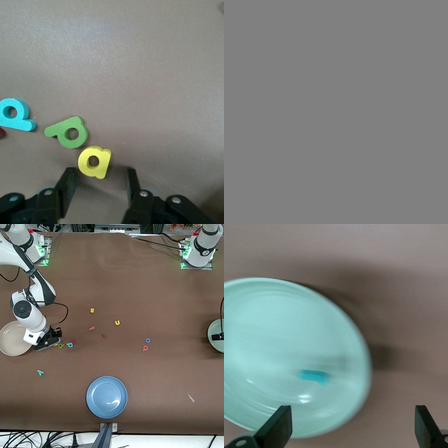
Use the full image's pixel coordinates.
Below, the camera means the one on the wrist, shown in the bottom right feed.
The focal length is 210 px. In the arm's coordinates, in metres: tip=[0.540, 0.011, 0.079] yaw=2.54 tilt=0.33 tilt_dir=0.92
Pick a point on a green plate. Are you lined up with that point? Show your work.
Green plate: at (258, 334)
Where the gripper would land: (358, 361)
Offset right in the image ≈ -0.110 m
Offset up in the image ≈ 0.029 m
Image right, in the arm's axes = (cos(yaw), sin(yaw)) = (cos(2.54), sin(2.54)) = (-0.824, 0.566)
Image up, in the arm's axes = (-sin(yaw), cos(yaw)) = (-0.566, -0.824)
Move = offset right * image right + offset up * image up = -0.110 * (-0.824, 0.566) + 0.029 * (-0.566, -0.824) = (0.074, -0.086) m
Goal = tip + move = (0.540, 0.011) + (0.074, -0.086) = (0.614, -0.075) m
Length of the move = sqrt(0.074^2 + (-0.086)^2) = 0.113 m
Lined up (within 0.02 m)? 0.113 >= 0.02, so no
